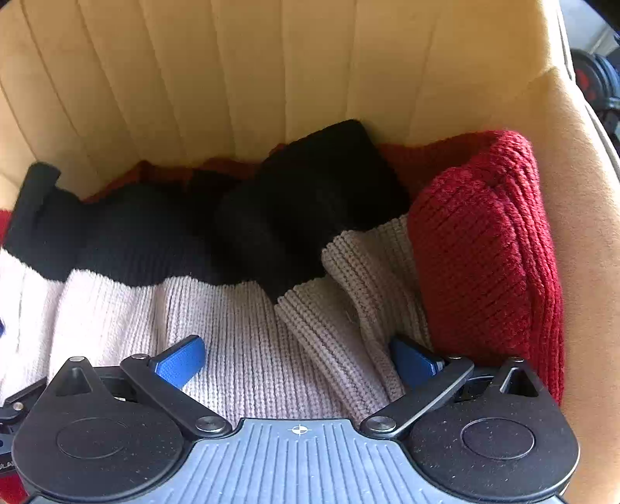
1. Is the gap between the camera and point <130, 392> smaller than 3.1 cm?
No.
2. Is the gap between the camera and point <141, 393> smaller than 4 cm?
No.
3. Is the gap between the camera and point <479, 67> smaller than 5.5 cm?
No.
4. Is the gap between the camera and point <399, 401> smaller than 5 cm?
No.
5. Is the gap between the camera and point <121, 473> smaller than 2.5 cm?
No.
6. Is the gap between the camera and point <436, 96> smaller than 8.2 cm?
No.
